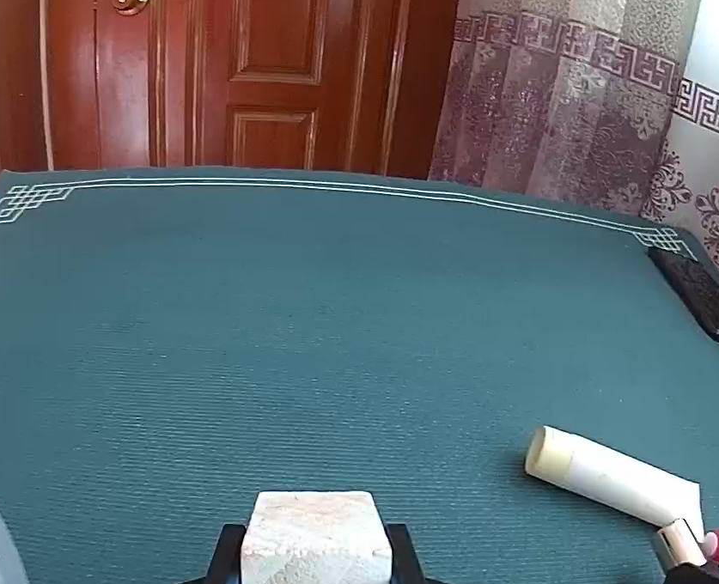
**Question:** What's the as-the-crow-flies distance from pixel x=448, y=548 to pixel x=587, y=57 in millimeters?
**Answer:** 533 millimeters.

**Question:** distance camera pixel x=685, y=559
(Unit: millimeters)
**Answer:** 158 millimeters.

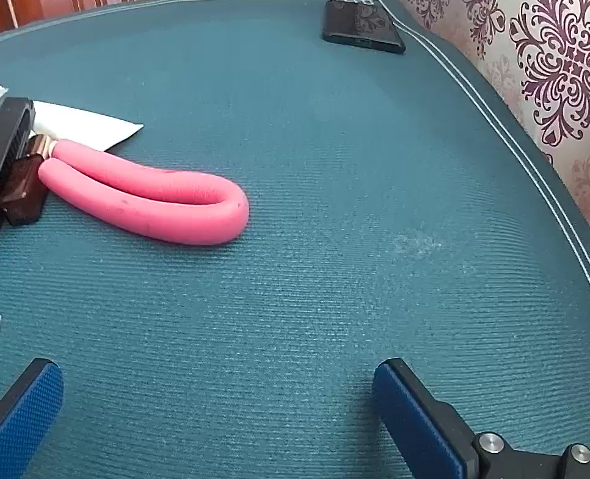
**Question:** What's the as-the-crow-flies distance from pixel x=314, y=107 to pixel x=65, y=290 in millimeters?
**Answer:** 177 millimeters.

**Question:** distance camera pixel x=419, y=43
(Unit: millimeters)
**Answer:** 337 millimeters.

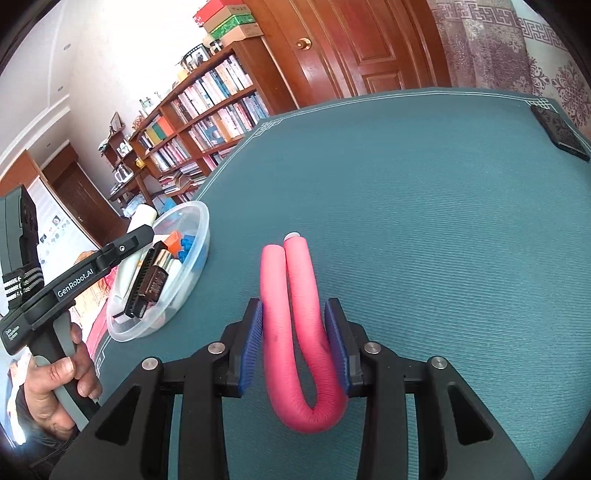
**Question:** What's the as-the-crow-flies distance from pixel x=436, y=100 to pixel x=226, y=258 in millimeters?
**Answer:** 424 millimeters.

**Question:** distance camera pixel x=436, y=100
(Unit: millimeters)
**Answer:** 277 millimeters.

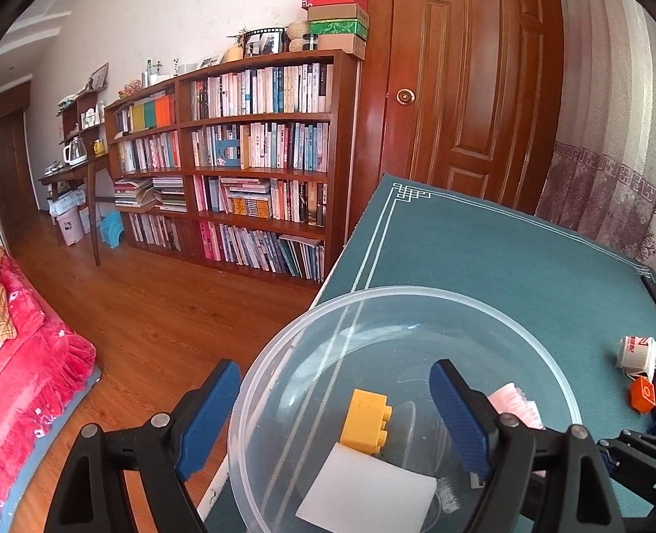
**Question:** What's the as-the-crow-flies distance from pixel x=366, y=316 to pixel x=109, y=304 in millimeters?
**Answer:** 1615 millimeters.

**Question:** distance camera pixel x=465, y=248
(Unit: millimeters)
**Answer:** 335 millimeters.

